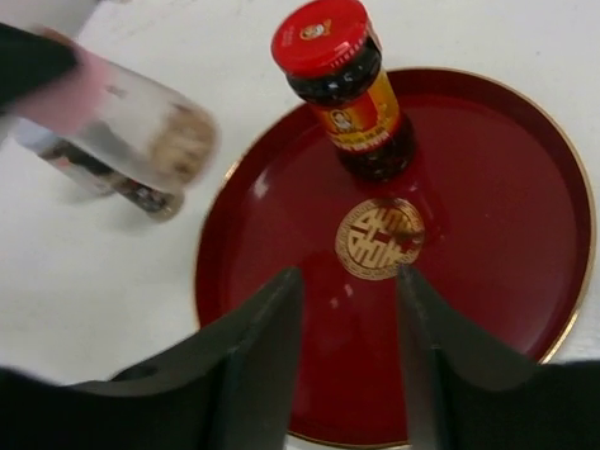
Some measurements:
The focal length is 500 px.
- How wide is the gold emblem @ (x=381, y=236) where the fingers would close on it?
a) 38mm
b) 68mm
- b
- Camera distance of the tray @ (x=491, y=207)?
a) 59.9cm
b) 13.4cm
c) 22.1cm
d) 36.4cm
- d
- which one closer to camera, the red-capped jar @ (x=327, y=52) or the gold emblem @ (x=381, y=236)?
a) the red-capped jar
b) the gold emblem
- a
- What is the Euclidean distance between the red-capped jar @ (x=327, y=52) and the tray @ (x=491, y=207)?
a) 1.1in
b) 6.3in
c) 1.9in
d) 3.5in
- b
